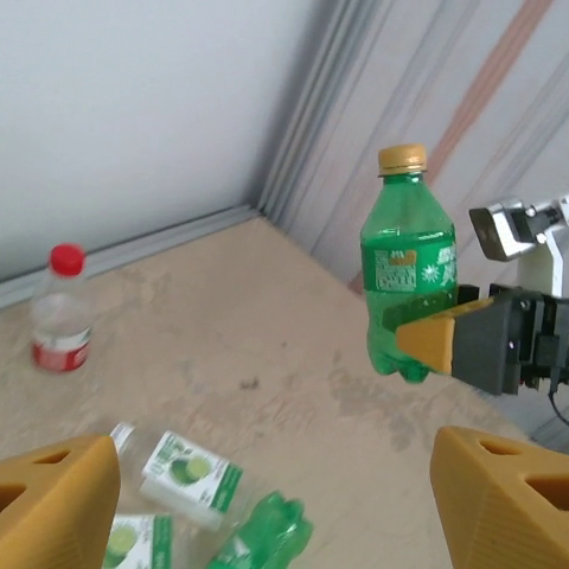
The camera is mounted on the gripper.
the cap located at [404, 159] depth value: 297 mm
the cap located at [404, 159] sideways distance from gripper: Right: 86 mm
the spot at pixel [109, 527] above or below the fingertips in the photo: Below
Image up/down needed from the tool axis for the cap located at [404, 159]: Up
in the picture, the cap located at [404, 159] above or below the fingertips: Above
